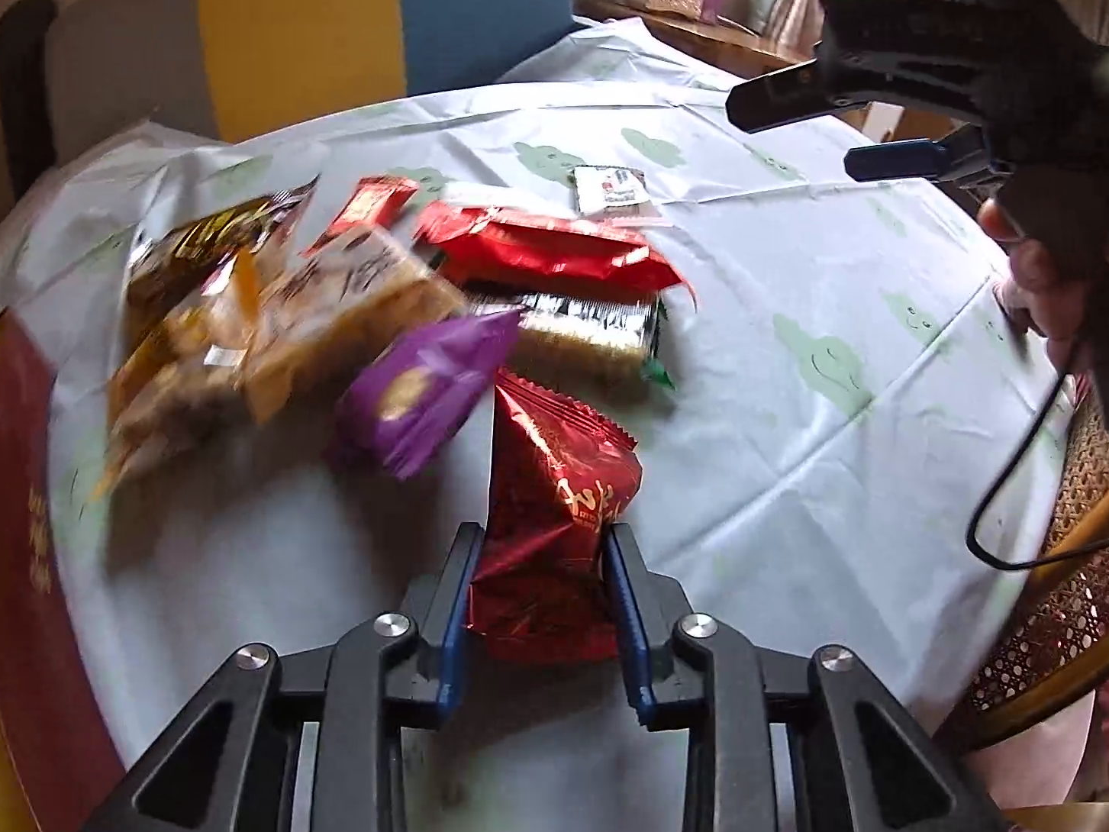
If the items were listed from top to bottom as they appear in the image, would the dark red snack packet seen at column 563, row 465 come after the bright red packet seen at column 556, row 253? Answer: yes
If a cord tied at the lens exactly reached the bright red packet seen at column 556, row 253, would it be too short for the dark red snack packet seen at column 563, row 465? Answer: no
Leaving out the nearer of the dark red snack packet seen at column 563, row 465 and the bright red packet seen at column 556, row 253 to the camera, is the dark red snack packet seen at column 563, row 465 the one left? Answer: no
